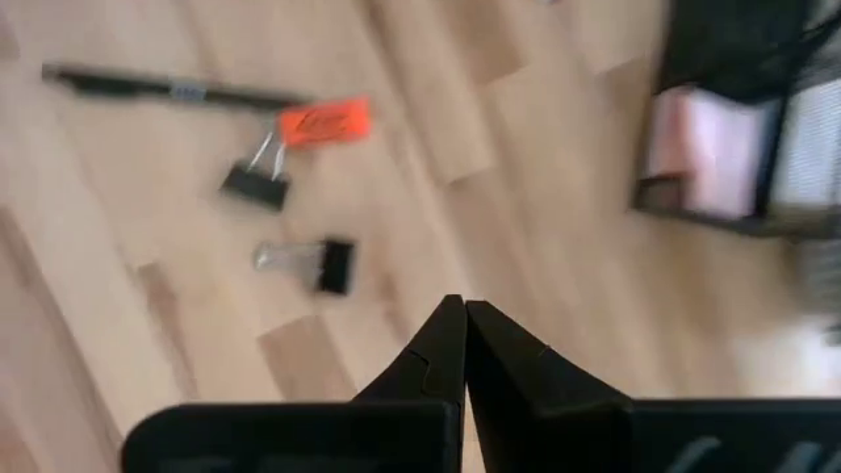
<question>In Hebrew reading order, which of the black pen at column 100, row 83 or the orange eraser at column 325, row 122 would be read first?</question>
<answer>the orange eraser</answer>
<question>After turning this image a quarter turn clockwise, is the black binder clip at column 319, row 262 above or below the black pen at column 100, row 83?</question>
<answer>below</answer>
